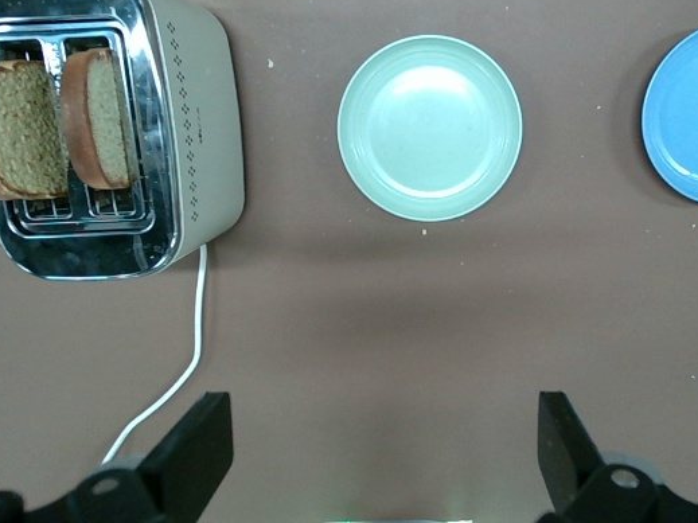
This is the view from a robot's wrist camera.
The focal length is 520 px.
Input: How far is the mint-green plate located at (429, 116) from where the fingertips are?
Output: 0.442 m
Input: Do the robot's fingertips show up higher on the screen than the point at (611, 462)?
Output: yes
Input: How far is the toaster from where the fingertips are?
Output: 0.404 m
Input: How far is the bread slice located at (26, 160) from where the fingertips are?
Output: 0.387 m
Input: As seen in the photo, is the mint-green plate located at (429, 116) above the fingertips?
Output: yes
